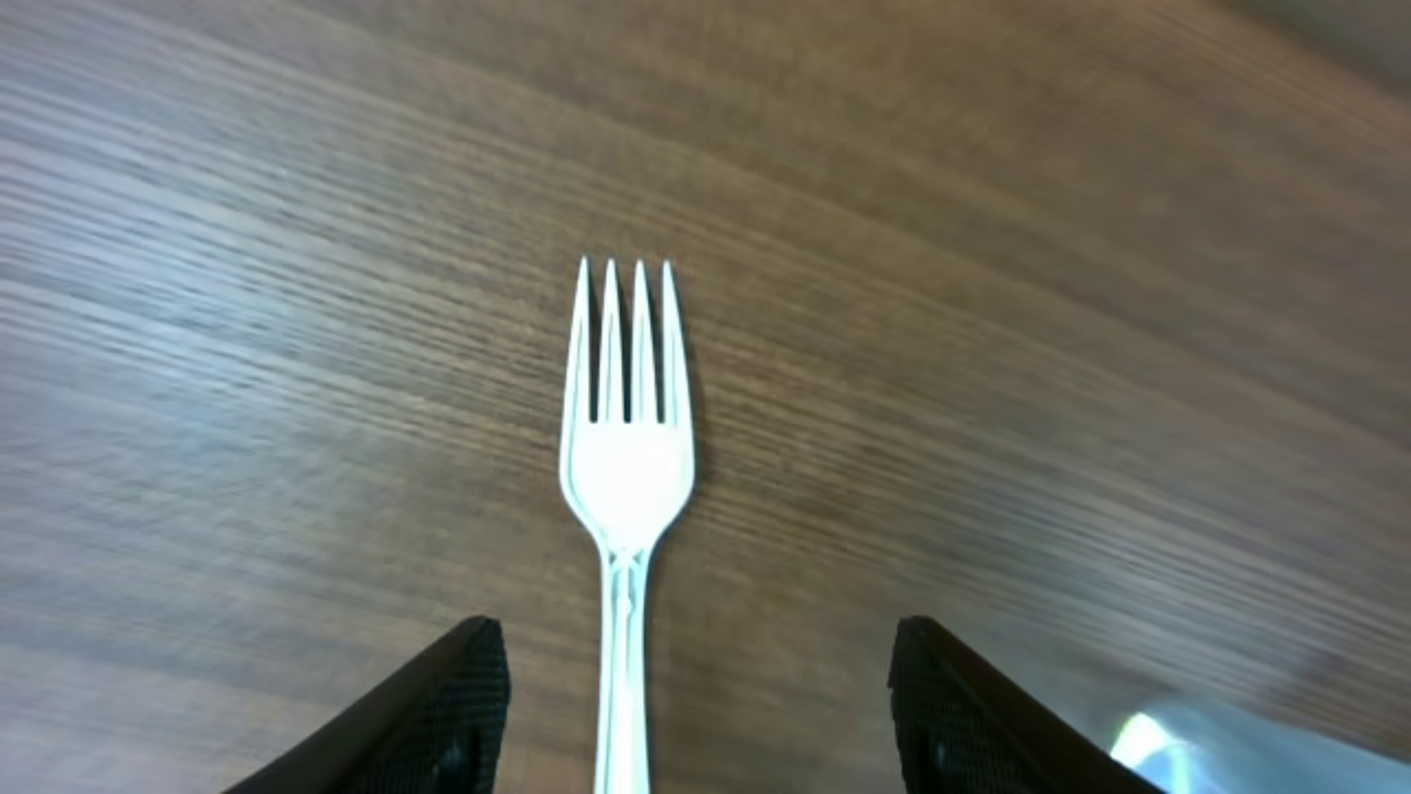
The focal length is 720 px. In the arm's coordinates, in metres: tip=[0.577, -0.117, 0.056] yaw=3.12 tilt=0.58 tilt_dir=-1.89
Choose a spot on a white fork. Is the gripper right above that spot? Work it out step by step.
White fork: at (625, 453)
Where the gripper would land: (649, 579)
Gap right in the picture ≈ -0.006 m
Gap up in the picture ≈ 0.027 m
Picture right, in the arm's axes = (cos(yaw), sin(yaw)) = (cos(3.12), sin(3.12)) = (-1.000, 0.022)
Picture up, in the arm's axes = (-sin(yaw), cos(yaw)) = (-0.022, -1.000)
Move = gap right × picture right + gap up × picture up = -0.006 × (-1.000, 0.022) + 0.027 × (-0.022, -1.000) = (0.005, -0.027) m
New position = tip + move = (0.577, -0.117) + (0.005, -0.027) = (0.582, -0.144) m
Distance to move = √(0.005² + (-0.027)²) = 0.027 m
Lined up (within 0.02 m)? 0.027 ≥ 0.02, so no
